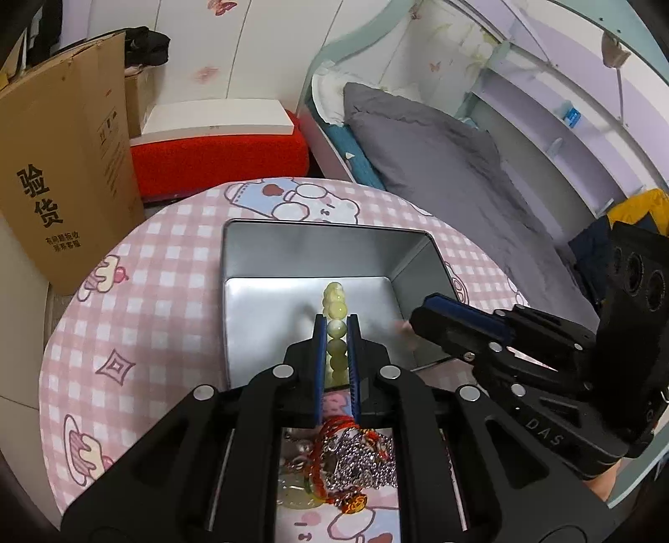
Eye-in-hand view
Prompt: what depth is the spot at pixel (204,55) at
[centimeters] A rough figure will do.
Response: 75 cm.

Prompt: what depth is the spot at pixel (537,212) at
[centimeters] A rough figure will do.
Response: 119 cm.

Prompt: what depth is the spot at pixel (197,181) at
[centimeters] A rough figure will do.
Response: 92 cm.

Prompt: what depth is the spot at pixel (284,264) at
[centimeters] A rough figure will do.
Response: 18 cm.

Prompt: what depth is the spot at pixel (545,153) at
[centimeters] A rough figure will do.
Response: 102 cm.

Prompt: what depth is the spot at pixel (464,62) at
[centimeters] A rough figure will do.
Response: 114 cm.

